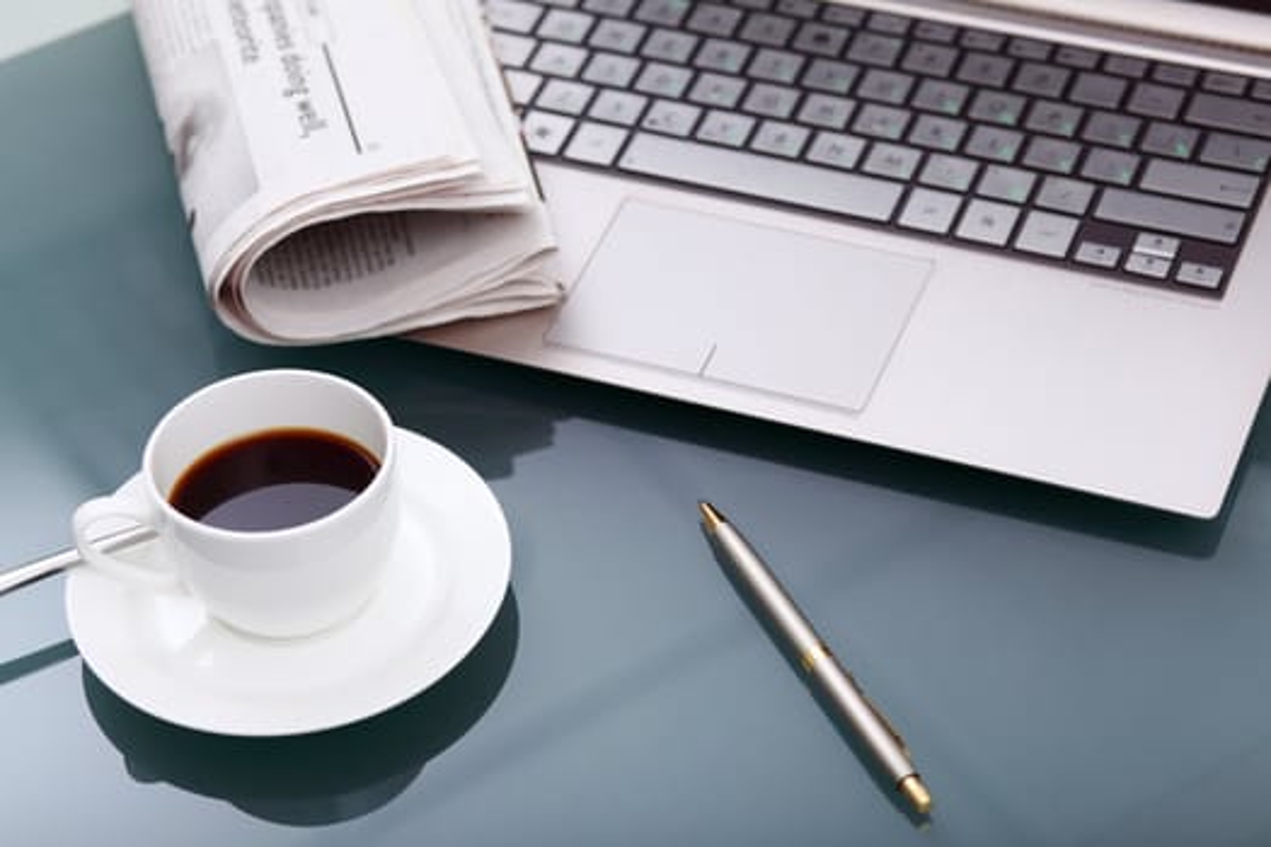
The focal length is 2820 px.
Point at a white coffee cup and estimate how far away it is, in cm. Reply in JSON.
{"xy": [260, 557], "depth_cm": 75.2}
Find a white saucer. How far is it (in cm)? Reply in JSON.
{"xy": [332, 661], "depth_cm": 78.6}
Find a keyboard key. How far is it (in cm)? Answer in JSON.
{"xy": [761, 177], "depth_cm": 92.2}
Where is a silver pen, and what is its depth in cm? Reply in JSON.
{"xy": [819, 661], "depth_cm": 79.3}
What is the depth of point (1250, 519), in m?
0.84
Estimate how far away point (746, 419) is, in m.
0.87
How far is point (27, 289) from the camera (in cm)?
93.2
